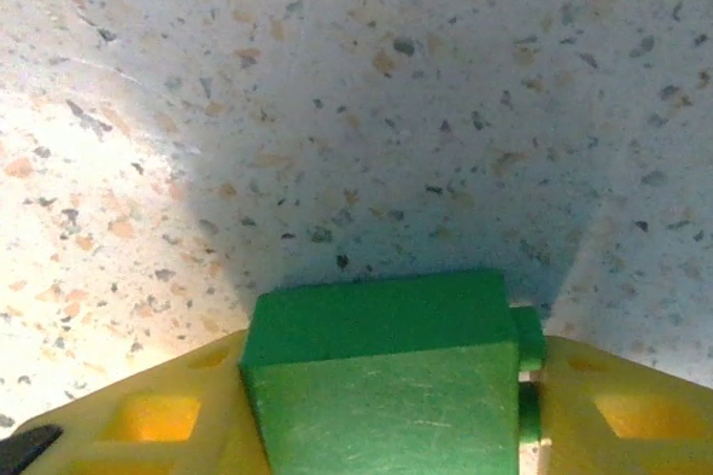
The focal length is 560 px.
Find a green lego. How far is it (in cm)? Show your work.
Position in the image: (381, 381)
Opposite edges: (251, 402), (518, 375)
Span in the image = √((518 - 251)² + (402 - 375)²) = 268 px
True span ≈ 3.6 cm
Distance from the camera = focal length × true span / span in the image = 560 × 3.6 / 268 = 7.5 cm
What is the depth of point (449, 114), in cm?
7.8
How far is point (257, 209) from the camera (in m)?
0.08
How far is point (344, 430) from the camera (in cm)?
8.1
